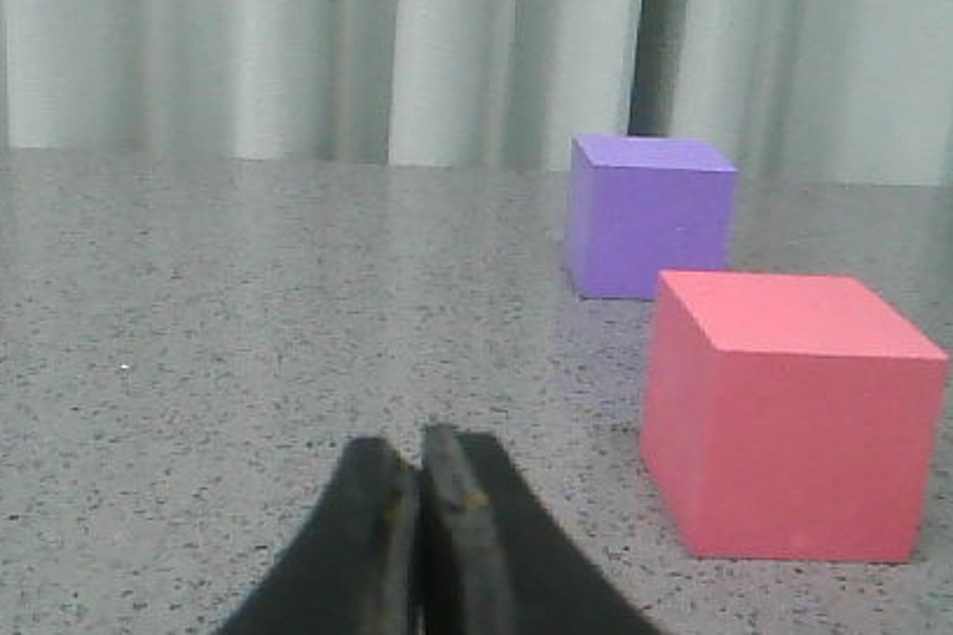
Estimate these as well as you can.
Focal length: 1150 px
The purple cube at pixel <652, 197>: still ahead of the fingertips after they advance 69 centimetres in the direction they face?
No
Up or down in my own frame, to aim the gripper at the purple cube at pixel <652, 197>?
Down
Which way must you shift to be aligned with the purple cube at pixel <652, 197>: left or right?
Right
